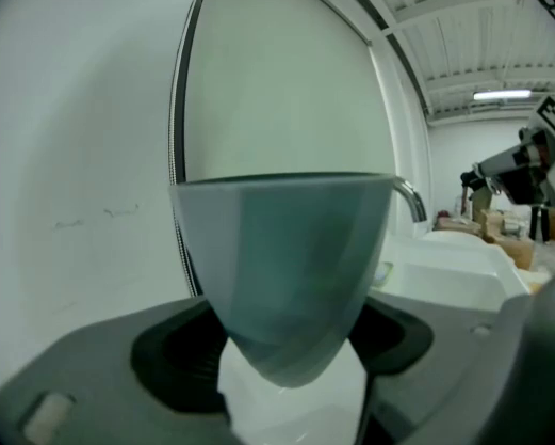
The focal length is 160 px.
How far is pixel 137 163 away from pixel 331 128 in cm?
65.9

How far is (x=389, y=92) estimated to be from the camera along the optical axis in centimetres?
109.5

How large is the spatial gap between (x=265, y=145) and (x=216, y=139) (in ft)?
0.439

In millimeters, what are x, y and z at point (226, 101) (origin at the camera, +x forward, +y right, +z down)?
(326, -127, -295)

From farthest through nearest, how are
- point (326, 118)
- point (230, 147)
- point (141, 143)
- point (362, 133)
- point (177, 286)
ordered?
point (362, 133)
point (326, 118)
point (230, 147)
point (177, 286)
point (141, 143)

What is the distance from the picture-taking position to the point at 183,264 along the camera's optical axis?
282 millimetres

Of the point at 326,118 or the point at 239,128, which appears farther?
the point at 326,118

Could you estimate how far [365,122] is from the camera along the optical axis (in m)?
0.800

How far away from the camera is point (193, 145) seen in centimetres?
29.6

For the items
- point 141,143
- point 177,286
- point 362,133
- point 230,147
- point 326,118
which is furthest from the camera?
point 362,133

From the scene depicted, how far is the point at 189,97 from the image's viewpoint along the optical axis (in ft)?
0.897

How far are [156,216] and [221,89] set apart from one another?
33.5 cm

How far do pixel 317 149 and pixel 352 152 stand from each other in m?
0.268

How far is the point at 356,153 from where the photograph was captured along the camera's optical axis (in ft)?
2.326

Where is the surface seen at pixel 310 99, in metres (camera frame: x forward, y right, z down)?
(0.501, 0.124, -0.457)

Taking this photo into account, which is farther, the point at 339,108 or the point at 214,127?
the point at 339,108

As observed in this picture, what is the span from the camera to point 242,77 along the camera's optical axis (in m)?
0.341

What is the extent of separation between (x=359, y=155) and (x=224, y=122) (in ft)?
2.245

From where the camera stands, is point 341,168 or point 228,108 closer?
point 228,108

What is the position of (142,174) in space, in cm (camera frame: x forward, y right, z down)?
(22.1, -23.3, -8.0)

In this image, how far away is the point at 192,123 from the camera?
288mm

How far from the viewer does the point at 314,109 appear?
516 millimetres

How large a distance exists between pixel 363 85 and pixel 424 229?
57.40 inches
